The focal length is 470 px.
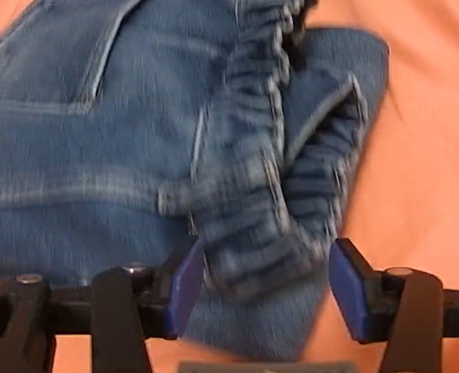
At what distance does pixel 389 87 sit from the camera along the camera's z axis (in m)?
0.304

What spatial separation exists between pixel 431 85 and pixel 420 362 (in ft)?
0.896

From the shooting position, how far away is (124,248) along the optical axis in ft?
0.699

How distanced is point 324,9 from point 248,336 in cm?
25.5

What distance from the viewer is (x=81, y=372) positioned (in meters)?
0.219

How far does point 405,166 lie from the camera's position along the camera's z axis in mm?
271

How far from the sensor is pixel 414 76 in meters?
0.304

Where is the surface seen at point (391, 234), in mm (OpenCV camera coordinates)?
(87, 27, 251)

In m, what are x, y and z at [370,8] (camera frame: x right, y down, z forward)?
(0.109, -0.138, 0.347)

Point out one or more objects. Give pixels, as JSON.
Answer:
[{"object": "waistband", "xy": [274, 214]}]

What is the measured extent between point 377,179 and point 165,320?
0.207 m

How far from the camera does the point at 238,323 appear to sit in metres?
0.232

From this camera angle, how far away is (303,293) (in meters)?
0.232

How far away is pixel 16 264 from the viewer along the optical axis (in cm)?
23.2
